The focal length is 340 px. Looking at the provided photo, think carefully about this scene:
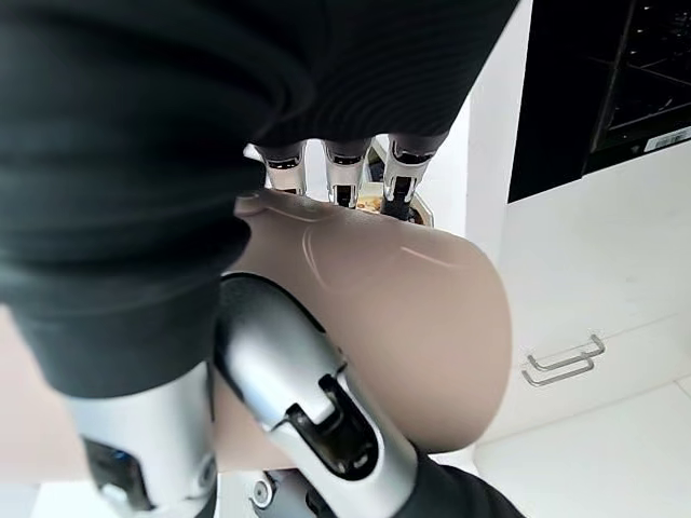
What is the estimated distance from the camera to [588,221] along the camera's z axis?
1.364 feet

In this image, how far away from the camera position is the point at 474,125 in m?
0.271

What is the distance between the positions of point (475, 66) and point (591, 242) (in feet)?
1.560

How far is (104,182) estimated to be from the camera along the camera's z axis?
1.77 inches

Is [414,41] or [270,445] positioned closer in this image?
[414,41]

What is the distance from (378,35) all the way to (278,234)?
53 millimetres

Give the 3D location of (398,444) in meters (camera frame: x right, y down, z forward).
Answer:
(0.017, 0.039, 0.082)

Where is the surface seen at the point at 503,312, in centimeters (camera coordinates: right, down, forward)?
(5.7, 1.1, 11.2)

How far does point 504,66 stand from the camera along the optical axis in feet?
0.778

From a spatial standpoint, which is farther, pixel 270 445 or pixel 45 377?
pixel 270 445

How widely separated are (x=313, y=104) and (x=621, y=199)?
0.475m

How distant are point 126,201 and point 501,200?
0.338 metres

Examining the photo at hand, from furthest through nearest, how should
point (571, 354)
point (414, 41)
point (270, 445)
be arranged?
point (571, 354) → point (270, 445) → point (414, 41)

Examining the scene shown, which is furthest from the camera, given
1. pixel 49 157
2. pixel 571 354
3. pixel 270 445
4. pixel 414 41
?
pixel 571 354

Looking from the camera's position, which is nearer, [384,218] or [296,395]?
[296,395]

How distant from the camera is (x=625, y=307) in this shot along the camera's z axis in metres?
0.572

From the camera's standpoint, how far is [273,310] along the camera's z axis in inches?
3.10

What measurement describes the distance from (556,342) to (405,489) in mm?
678

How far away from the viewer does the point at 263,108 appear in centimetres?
6.0

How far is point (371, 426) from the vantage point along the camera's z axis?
0.078 m

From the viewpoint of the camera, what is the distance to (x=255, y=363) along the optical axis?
71mm

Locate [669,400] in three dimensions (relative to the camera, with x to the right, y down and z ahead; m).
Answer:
(0.902, 0.324, 0.900)

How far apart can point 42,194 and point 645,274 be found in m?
0.694
